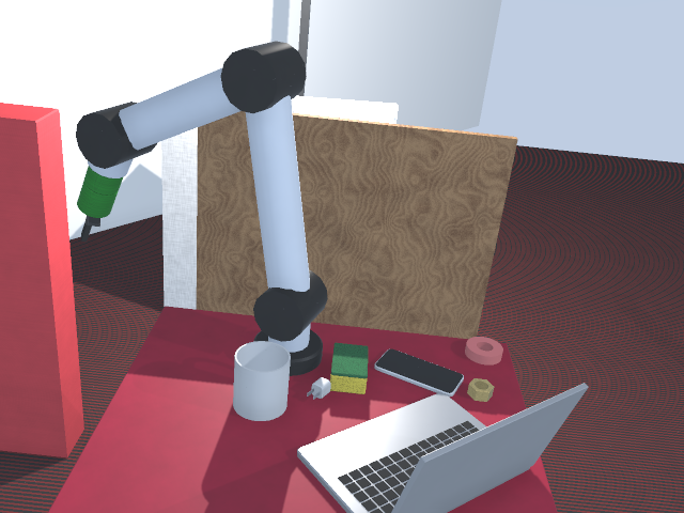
<question>Which one is deeper in the image, pixel (139, 135) or the laptop located at (442, 476)? Reply in plain English.</question>
<answer>In this photo, of the laptop located at (442, 476) and pixel (139, 135), the more distant one is pixel (139, 135).</answer>
<question>Which one is deeper in the image, pixel (568, 457) or the plug located at (320, 388)? Reply in plain English.</question>
<answer>In this photo, of the plug located at (320, 388) and pixel (568, 457), the more distant one is pixel (568, 457).</answer>
<question>Which one is deeper in the image, pixel (259, 170) or pixel (640, 441)? Reply in plain English.</question>
<answer>In this photo, of pixel (640, 441) and pixel (259, 170), the more distant one is pixel (640, 441).</answer>
<question>Which one is deeper in the image, pixel (277, 433) or the phone located at (419, 372)? Reply in plain English.</question>
<answer>In this photo, of the phone located at (419, 372) and pixel (277, 433), the more distant one is the phone located at (419, 372).</answer>
